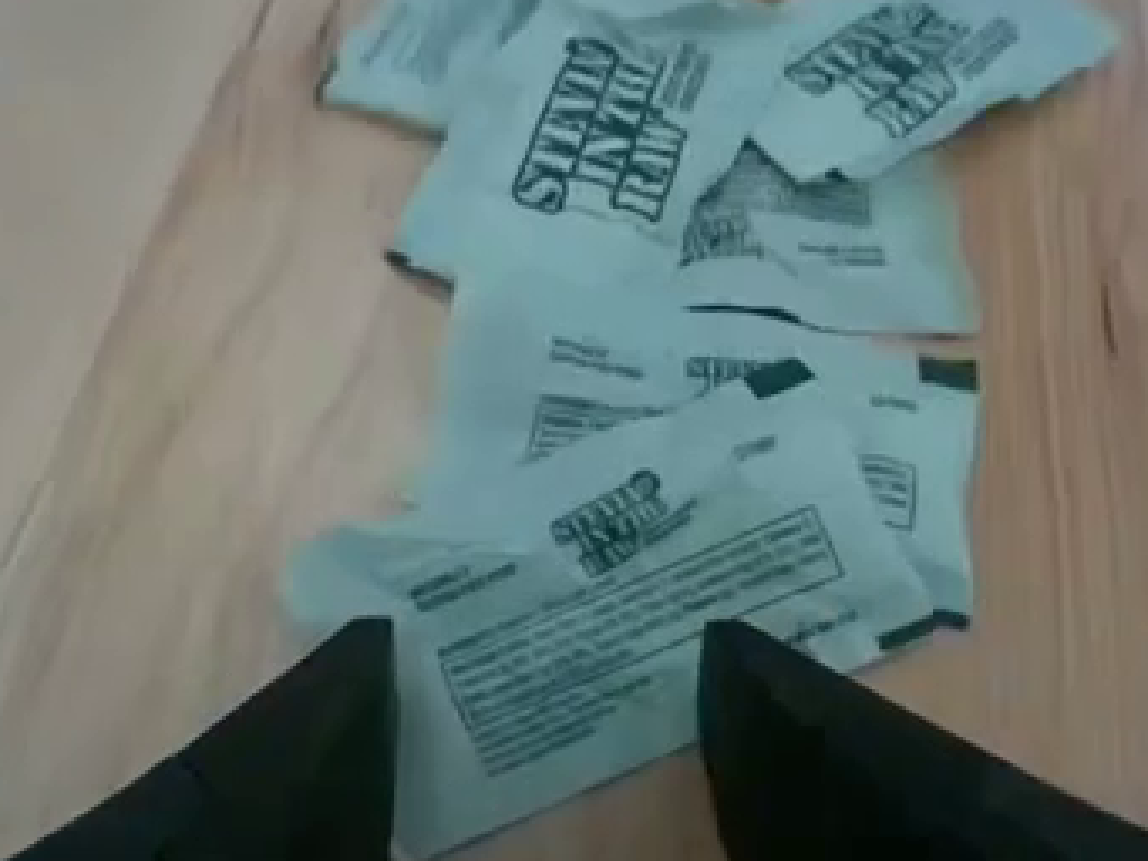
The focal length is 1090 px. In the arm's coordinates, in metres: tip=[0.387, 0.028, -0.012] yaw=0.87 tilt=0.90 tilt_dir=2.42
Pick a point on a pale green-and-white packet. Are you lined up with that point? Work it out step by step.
Pale green-and-white packet: pixel (698, 522)
Going straight down, the gripper lands at: (556, 673)
Gap right in the picture ~ 0.014 m
Gap up in the picture ~ 0.014 m
Picture right, in the arm's axes = (cos(yaw), sin(yaw)) = (cos(0.87), sin(0.87)) = (0.645, 0.764)
Picture up, in the arm's axes = (-sin(yaw), cos(yaw)) = (-0.764, 0.645)
Move = gap right * picture right + gap up * picture up = 0.014 * (0.645, 0.764) + 0.014 * (-0.764, 0.645) = (-0.002, 0.020) m
Goal = tip + move = (0.387, 0.028) + (-0.002, 0.020) = (0.385, 0.048) m
Distance to move = sqrt((-0.002)**2 + 0.020**2) = 0.02010 m
Lined up (within 0.02 m)? 0.02010 >= 0.02, so no
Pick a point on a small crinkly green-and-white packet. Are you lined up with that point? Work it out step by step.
Small crinkly green-and-white packet: pixel (961, 35)
Going straight down, the gripper lands at: (556, 673)
Gap right in the picture ~ 0.060 m
Gap up in the picture ~ 0.091 m
Picture right, in the arm's axes = (cos(yaw), sin(yaw)) = (cos(0.87), sin(0.87)) = (0.645, 0.764)
Picture up, in the arm's axes = (-sin(yaw), cos(yaw)) = (-0.764, 0.645)
Move = gap right * picture right + gap up * picture up = 0.060 * (0.645, 0.764) + 0.091 * (-0.764, 0.645) = (-0.031, 0.105) m
Goal = tip + move = (0.387, 0.028) + (-0.031, 0.105) = (0.356, 0.133) m
Distance to move = sqrt((-0.031)**2 + 0.105**2) = 0.109 m
Lined up (within 0.02 m)? 0.109 >= 0.02, so no
